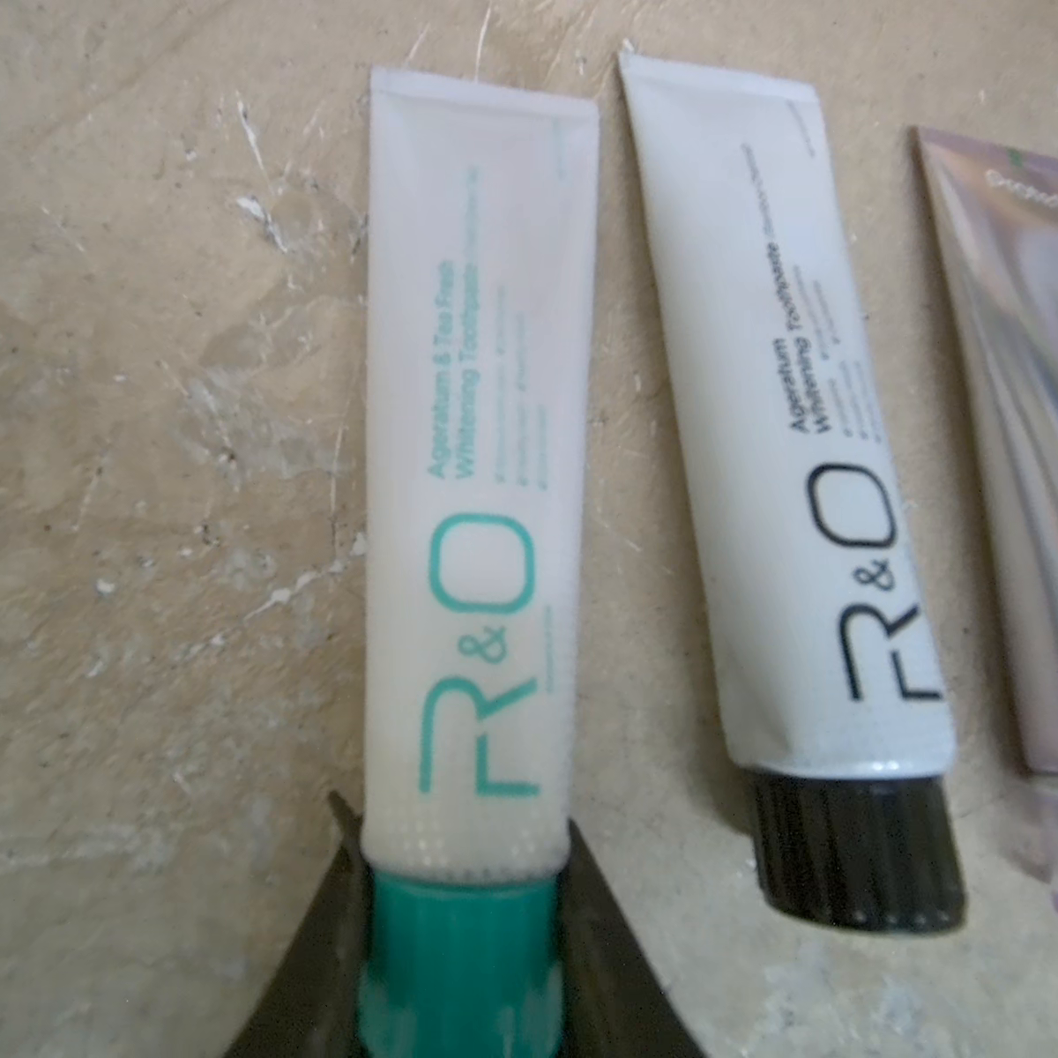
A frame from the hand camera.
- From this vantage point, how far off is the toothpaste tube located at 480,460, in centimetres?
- 9.1 cm.
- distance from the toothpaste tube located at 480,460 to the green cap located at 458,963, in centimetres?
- 6.2 cm.
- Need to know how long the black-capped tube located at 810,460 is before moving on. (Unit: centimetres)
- 16.0 cm.
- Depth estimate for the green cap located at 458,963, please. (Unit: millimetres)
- 71 mm.
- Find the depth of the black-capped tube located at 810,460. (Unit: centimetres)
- 9.7 cm.
